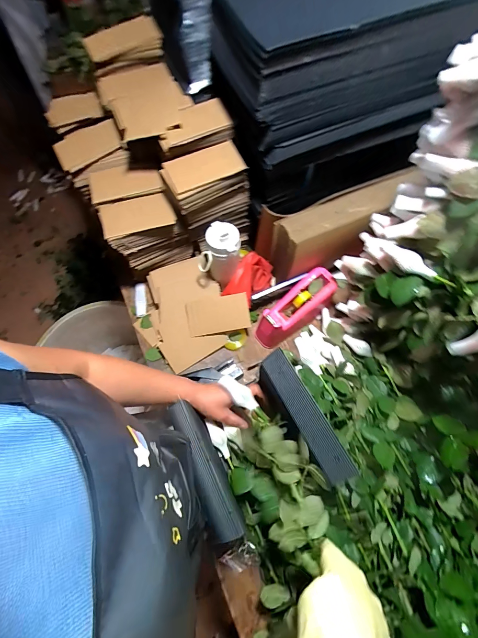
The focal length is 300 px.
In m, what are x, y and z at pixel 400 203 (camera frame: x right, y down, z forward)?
(0.248, -0.177, 0.460)

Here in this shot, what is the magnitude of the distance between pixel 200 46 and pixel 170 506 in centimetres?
74.8

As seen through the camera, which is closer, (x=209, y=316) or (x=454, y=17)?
(x=454, y=17)

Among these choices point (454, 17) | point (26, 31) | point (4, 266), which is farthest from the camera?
point (4, 266)

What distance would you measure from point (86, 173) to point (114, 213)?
11.7 cm

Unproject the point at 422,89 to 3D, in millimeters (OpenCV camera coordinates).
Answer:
(304, -379, 495)

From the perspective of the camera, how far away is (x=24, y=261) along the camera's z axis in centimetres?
181.3

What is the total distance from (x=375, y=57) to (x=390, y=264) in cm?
30.0

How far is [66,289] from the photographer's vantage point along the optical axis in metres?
1.674

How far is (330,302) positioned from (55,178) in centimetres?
216.6

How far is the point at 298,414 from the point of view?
478 millimetres

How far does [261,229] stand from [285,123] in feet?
0.746

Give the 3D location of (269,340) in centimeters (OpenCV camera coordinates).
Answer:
(7.0, 4.9, 69.5)

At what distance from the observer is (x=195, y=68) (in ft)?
2.038

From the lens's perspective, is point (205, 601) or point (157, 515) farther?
point (205, 601)

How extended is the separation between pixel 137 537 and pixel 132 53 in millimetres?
847

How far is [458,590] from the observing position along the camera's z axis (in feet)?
1.396

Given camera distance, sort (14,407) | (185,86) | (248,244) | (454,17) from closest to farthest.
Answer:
(14,407), (454,17), (185,86), (248,244)

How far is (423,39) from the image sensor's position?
428mm

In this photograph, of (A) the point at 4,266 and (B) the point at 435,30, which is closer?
(B) the point at 435,30

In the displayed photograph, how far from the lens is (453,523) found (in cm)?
52.3

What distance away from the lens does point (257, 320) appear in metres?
0.740

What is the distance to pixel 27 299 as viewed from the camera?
1.720 m
